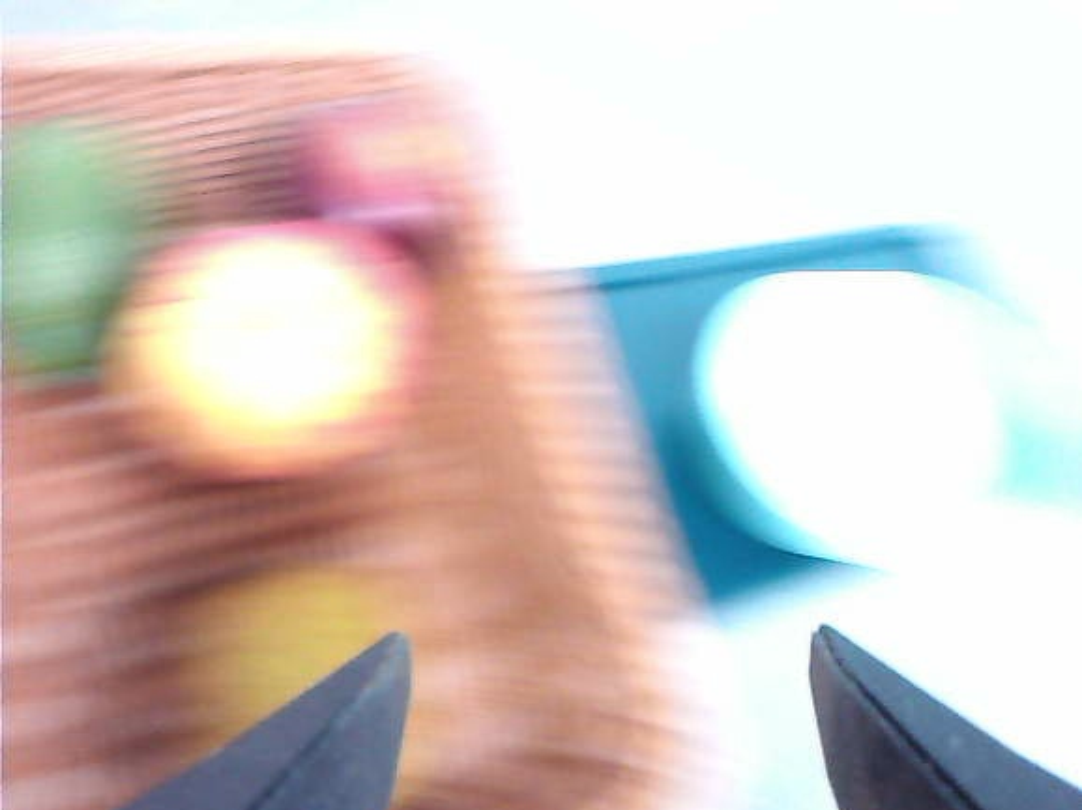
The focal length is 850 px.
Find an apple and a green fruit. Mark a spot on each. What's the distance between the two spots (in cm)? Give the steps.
Apple: at (264, 345), depth ≈ 22.8 cm
Green fruit: at (72, 206), depth ≈ 24.0 cm
Gap in the image plane ≈ 7.2 cm
Depth gap = 24.0 - 22.8 = 1.2 cm
Distance = sqrt(gap in the image plane^2 + depth gap^2) = sqrt(7.2^2 + 1.2^2) = 7.3 cm
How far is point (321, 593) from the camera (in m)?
0.229
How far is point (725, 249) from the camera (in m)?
0.401
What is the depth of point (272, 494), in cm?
28.1
